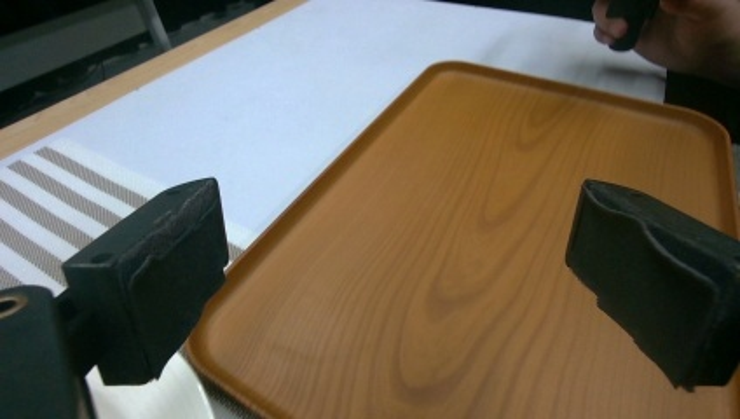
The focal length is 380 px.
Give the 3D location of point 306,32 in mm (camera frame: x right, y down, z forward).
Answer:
(-90, -249, 530)

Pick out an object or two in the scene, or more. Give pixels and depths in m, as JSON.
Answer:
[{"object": "tray", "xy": [489, 243], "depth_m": 0.251}]

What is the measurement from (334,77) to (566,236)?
299 mm

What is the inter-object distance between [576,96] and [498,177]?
0.512ft

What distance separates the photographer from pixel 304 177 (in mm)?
308

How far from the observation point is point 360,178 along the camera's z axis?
30.0cm

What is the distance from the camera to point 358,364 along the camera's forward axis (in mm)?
197

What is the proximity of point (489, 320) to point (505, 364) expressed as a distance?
0.082ft

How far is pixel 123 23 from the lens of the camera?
1.488 m

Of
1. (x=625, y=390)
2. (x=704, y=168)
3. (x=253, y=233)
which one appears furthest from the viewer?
(x=704, y=168)

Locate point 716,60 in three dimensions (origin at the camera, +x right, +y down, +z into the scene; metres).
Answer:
(0.313, -0.135, 0.341)

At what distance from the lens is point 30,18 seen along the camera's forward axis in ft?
4.389

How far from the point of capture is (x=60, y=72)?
140.5 centimetres

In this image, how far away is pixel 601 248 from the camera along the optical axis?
0.080 m

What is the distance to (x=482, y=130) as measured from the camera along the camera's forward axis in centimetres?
34.3

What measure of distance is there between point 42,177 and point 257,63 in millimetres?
252

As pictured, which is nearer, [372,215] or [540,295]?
[540,295]

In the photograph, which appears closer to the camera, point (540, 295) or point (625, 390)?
point (625, 390)
